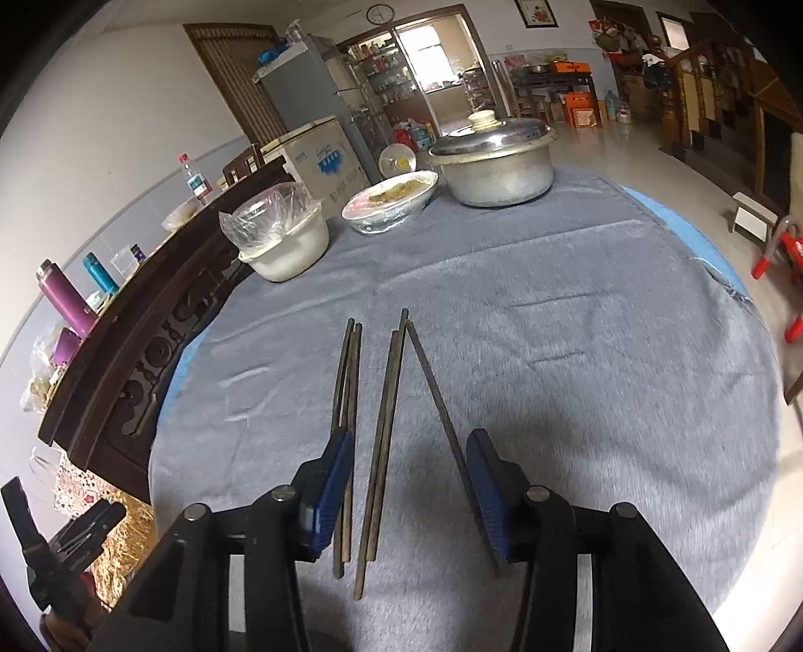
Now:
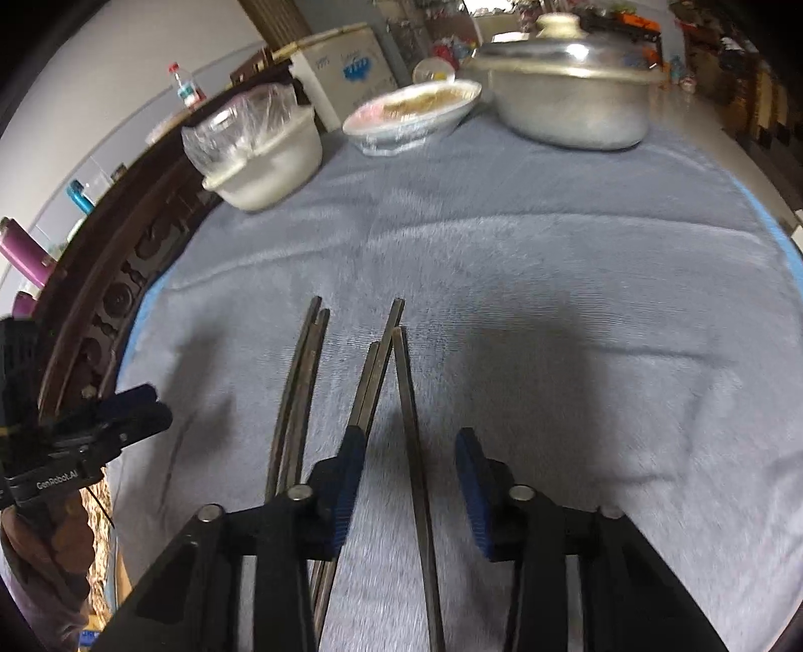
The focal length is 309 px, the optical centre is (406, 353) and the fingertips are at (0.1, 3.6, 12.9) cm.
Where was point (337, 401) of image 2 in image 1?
[376, 366]
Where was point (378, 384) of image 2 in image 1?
[401, 349]
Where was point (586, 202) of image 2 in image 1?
[509, 237]
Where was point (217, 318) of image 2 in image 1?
[268, 349]
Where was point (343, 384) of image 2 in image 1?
[378, 355]
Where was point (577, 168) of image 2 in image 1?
[505, 218]
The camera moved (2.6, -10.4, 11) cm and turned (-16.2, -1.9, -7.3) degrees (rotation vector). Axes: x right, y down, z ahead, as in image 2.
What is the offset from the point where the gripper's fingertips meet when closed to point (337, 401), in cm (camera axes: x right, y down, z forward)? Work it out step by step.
In image 1: (376, 366)
Lens distortion: small
Without the rotation = (376, 366) rotated by (16.2, 1.9, 7.3) degrees = (390, 274)
Parallax in y = 274 - 401 = -127 px
Pixels from centre = 274 - 353 = -79 px
Depth = (focal length * move down - pixels from centre * move ahead) / parallax = (309 * (-10.4) - (-79) * 11) / (-127) = (-3213.6 - (-869)) / (-127) = -2344.6 / (-127) = 18.5 cm
Right of the camera = (x - centre x) * depth / focal length = (337 - 406) * 18.5 / 309 = -4.1 cm
Down from the camera = (y - centre y) * depth / focal length = (401 - 353) * 18.5 / 309 = 2.9 cm
Offset = (right, down, depth) - fingertips = (-4.1, 2.9, 18.5) - (0.1, 3.6, 12.9) = (-4.2, -0.7, 5.6) cm
If I closed now, would that point be between the fingertips? no
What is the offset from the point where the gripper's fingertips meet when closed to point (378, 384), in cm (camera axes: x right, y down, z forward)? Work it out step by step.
In image 1: (401, 349)
Lens distortion: small
Without the rotation = (401, 349) rotated by (16.2, 1.9, 7.3) degrees = (418, 259)
Parallax in y = 259 - 384 = -125 px
Pixels from centre = 259 - 353 = -94 px
Depth = (focal length * move down - pixels from centre * move ahead) / parallax = (309 * (-10.4) - (-94) * 11) / (-125) = (-3213.6 - (-1034)) / (-125) = -2179.6 / (-125) = 17.4 cm
Right of the camera = (x - centre x) * depth / focal length = (378 - 406) * 17.4 / 309 = -1.6 cm
Down from the camera = (y - centre y) * depth / focal length = (384 - 353) * 17.4 / 309 = 1.7 cm
Offset = (right, down, depth) - fingertips = (-1.6, 1.7, 17.4) - (0.1, 3.6, 12.9) = (-1.7, -1.9, 4.5) cm
If I closed now, would that point be between the fingertips? no
